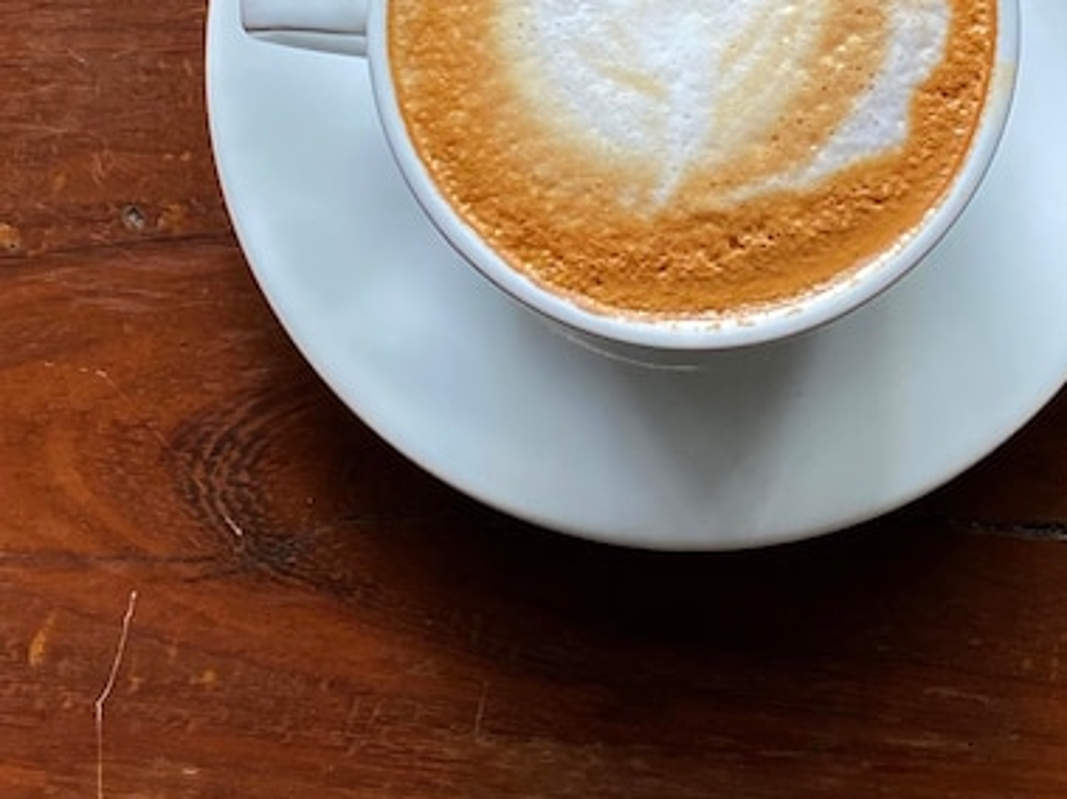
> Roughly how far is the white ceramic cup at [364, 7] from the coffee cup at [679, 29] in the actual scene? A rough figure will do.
5 centimeters.
